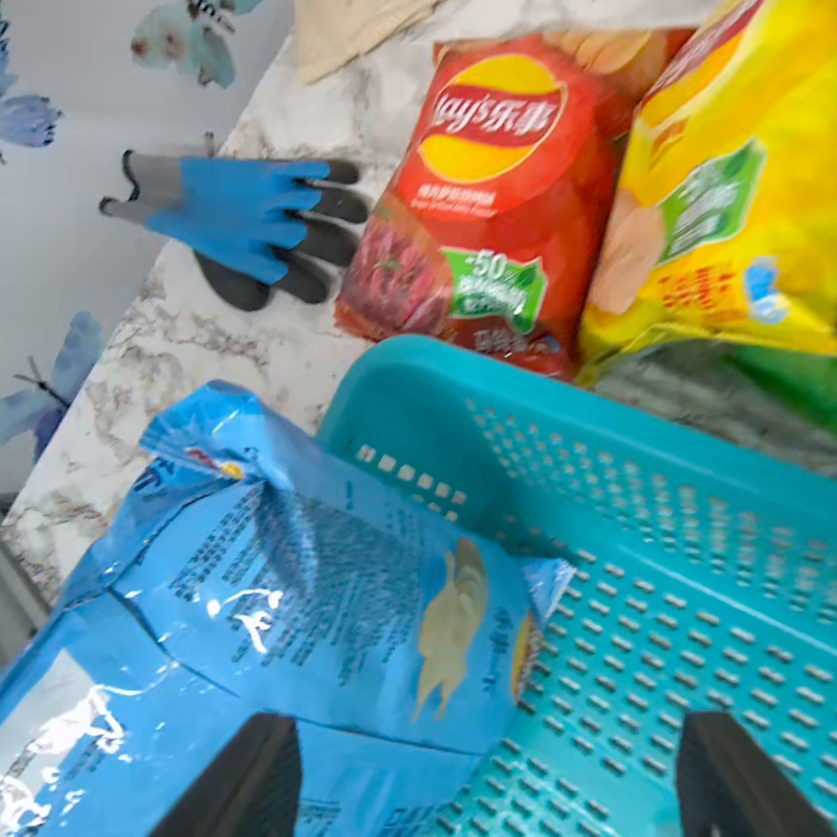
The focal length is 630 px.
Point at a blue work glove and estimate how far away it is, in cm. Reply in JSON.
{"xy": [250, 212], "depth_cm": 47.0}
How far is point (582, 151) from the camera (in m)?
0.313
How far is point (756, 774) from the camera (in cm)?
7.3
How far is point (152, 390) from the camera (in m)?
0.493
